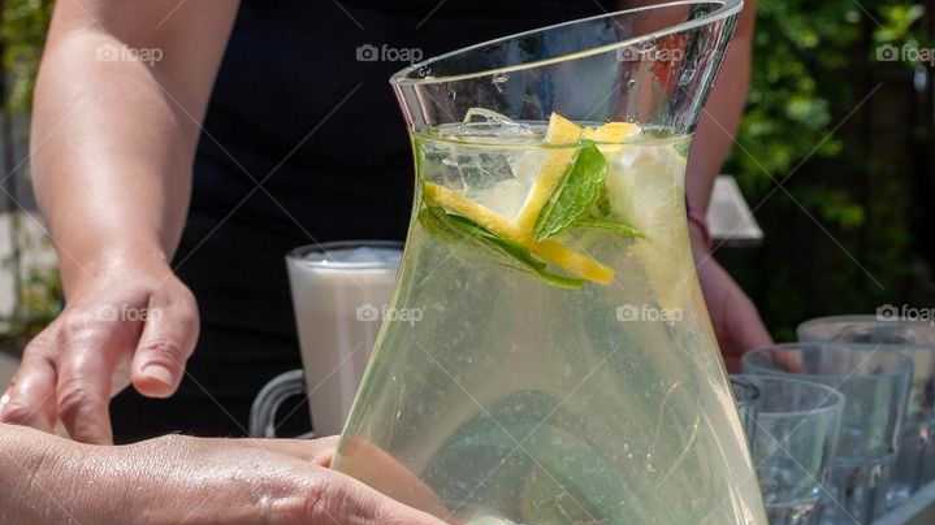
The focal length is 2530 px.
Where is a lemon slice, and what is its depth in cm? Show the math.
Pixel: (516, 235)
Endpoints: (423, 186), (611, 280)
Size in pixels = sqrt((611 - 423)^2 + (280 - 186)^2) = 210 px
Actual size ≈ 6.2 cm
Distance = focal length * actual size / size in pixels = 2530 * 6.2 / 210 = 74.7 cm
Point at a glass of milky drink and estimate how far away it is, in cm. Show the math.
Pixel: (332, 330)
Endpoints: (269, 437), (363, 243)
Size in pixels = sqrt((363 - 269)^2 + (437 - 243)^2) = 216 px
Actual size ≈ 10.2 cm
Distance = focal length * actual size / size in pixels = 2530 * 10.2 / 216 = 119.5 cm
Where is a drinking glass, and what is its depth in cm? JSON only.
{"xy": [793, 461], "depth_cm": 104.7}
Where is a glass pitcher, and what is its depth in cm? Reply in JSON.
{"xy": [585, 485], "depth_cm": 75.8}
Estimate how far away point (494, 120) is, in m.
0.751
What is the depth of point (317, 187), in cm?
138.8
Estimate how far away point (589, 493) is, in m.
0.758
